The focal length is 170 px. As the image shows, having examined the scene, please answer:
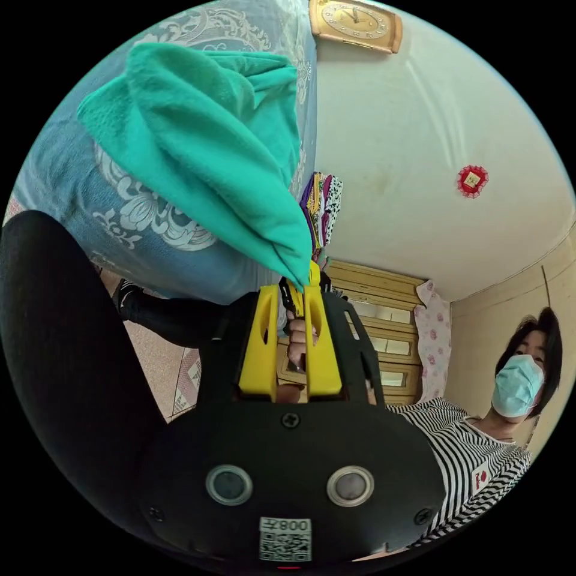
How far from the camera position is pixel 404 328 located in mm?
1897

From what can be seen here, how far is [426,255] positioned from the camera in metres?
1.603

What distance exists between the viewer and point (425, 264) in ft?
5.816

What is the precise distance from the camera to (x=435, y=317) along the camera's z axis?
6.059 feet

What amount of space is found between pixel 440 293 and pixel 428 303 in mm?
902

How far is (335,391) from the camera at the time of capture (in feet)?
0.202

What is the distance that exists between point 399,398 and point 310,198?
2.376 m

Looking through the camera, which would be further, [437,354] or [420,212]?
[437,354]

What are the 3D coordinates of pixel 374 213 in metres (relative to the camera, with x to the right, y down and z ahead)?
(0.753, -0.713, 1.316)

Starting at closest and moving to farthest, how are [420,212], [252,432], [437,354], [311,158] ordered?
[252,432] < [311,158] < [420,212] < [437,354]

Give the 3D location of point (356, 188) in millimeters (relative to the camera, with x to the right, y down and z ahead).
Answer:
(524, -822, 1130)

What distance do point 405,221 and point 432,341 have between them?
162.1 centimetres

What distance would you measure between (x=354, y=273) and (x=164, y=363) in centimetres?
217.8

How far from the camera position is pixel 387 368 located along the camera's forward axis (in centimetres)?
178.0

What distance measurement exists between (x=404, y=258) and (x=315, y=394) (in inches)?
89.85

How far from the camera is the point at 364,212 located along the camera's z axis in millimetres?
1343

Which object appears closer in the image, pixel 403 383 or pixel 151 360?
pixel 151 360

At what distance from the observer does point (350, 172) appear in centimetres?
100.7

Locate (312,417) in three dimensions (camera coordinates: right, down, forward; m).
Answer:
(0.008, 0.042, 0.048)

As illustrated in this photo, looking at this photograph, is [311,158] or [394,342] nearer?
[311,158]

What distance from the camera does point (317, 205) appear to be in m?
0.852

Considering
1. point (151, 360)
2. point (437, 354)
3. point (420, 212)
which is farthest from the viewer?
point (437, 354)

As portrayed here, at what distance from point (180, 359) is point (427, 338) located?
8.751 ft
